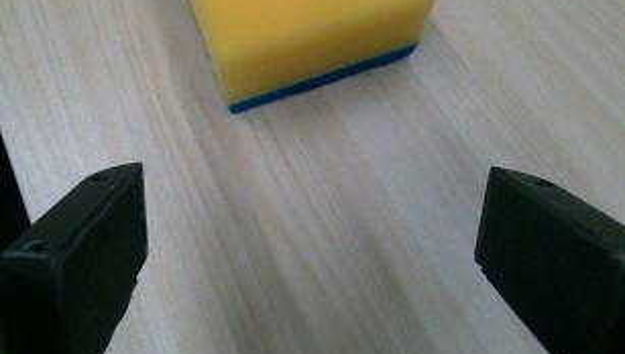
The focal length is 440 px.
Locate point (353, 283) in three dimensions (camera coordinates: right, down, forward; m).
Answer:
(0.012, 0.032, 0.138)

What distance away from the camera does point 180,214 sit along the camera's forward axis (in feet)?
0.461

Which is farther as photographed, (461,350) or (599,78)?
(599,78)

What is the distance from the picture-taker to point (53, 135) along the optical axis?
14.6cm

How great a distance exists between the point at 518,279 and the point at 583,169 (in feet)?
0.277

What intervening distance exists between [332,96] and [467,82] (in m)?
0.047

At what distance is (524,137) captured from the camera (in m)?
0.153

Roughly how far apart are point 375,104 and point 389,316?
69 millimetres

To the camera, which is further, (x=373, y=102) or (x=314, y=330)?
(x=373, y=102)

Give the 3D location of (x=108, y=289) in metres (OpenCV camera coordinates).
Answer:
(-0.033, 0.018, 0.069)

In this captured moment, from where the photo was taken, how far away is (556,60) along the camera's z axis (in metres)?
0.162

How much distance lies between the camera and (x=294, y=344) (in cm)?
13.2

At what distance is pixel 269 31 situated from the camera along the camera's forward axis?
12.2 centimetres

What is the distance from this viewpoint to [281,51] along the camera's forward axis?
0.125 metres

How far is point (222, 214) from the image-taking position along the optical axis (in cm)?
14.1

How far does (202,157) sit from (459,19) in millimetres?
106

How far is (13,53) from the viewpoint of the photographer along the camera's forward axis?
154 mm

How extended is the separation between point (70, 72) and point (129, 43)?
24mm

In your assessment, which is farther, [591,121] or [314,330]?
[591,121]

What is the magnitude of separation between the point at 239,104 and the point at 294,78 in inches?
0.80

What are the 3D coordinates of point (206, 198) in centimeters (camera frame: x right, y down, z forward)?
(-3.5, 0.7, 14.3)
